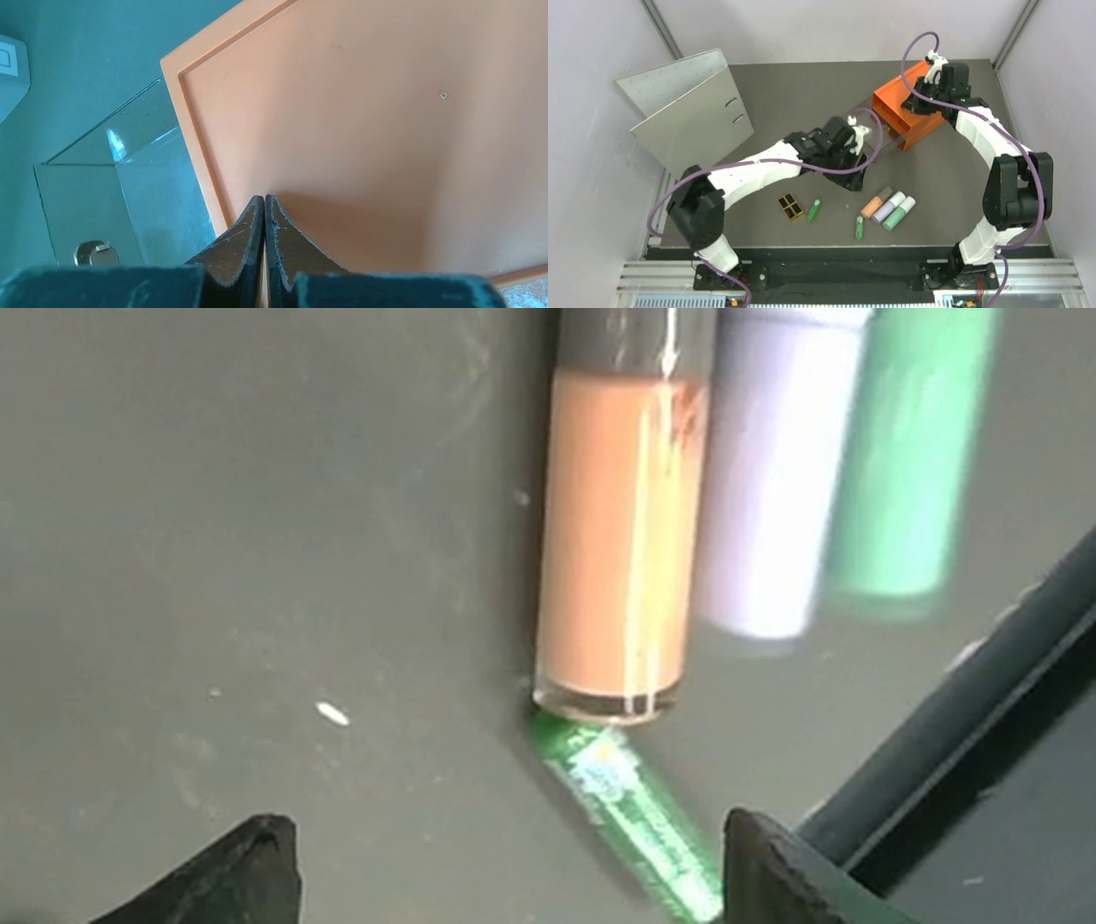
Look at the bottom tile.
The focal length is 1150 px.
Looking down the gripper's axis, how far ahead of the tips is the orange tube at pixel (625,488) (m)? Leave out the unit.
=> 0.096
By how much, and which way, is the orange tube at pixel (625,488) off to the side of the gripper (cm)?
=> right by 2.3
